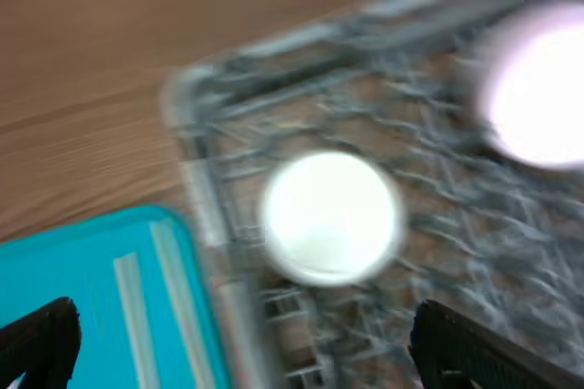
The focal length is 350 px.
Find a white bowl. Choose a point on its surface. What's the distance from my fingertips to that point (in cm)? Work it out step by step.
Where the fingertips would meet: pixel (243, 322), depth ≈ 9.5 cm
White bowl: pixel (331, 216), depth ≈ 25.3 cm
Ahead = object depth − fingertip depth = 25.3 − 9.5 = 15.8 cm
Right of the fingertips ≈ 6.3 cm
Down from the fingertips ≈ -1.8 cm
Distance = √(ahead² + right² + down²) = √(15.8² + 6.3² + (-1.8)²) = 17.1 cm
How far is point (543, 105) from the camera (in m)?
0.240
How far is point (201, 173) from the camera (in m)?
0.265
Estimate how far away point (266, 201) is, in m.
0.259
